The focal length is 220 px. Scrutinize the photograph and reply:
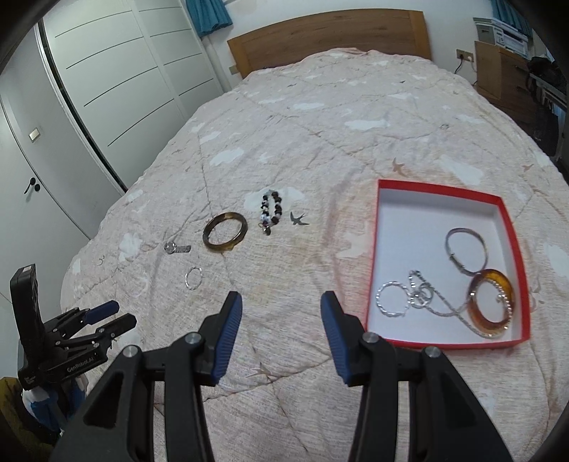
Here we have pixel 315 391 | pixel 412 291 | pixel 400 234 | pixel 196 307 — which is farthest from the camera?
pixel 196 307

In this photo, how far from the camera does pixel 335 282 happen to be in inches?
9.38

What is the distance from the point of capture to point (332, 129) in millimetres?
483

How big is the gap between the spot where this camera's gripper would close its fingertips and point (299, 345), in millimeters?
110

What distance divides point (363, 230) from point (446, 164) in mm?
233

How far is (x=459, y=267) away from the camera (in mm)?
197

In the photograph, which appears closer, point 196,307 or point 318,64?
point 196,307

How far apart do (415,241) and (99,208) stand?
1.57 m

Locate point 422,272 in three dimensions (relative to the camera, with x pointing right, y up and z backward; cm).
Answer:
(16.3, -3.7, -21.3)

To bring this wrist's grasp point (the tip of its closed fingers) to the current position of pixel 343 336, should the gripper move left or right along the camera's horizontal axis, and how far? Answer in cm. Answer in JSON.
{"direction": "right", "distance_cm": 2.3}

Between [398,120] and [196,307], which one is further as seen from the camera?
[398,120]

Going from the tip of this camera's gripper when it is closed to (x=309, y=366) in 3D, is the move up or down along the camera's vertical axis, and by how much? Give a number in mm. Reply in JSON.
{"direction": "down", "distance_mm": 91}

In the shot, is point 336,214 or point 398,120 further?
point 398,120

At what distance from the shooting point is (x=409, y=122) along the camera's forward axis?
430 mm

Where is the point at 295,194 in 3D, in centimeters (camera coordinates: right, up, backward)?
(2.3, 7.4, -34.9)

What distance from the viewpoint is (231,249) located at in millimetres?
319

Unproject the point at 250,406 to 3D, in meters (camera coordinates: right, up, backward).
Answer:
(-0.033, -0.177, -0.182)

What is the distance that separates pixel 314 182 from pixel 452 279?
257mm

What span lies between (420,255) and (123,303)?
494 millimetres

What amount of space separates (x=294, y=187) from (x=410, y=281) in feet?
0.78

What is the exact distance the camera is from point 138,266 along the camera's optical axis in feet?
1.21

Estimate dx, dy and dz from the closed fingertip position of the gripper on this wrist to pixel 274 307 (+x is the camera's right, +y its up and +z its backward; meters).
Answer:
(-0.009, -0.042, -0.116)

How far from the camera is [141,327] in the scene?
0.29 m

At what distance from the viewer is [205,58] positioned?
1.34 meters

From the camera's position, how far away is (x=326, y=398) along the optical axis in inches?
6.44

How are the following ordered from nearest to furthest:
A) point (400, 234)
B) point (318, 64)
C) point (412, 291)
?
point (412, 291) → point (400, 234) → point (318, 64)

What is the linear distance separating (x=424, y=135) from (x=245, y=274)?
479mm
